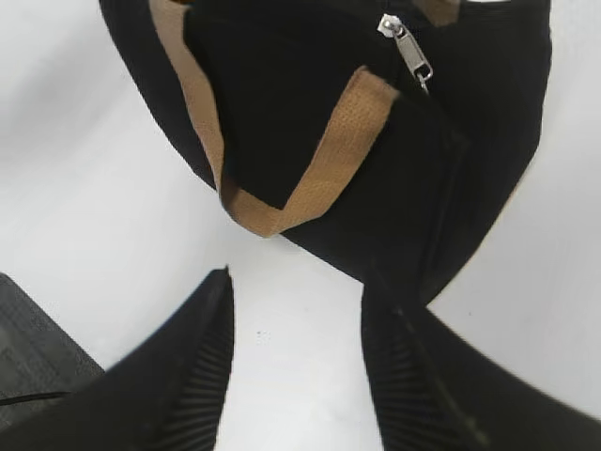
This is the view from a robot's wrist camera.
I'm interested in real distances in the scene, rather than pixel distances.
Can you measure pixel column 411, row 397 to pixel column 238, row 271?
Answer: ~0.331 m
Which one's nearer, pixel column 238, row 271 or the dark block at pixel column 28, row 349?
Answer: Pixel column 238, row 271
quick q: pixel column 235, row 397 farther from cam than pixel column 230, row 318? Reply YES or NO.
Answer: YES
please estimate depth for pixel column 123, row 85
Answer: ~0.493 m
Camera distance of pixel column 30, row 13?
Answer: ~0.562 m
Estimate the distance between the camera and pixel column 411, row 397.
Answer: ~0.079 m
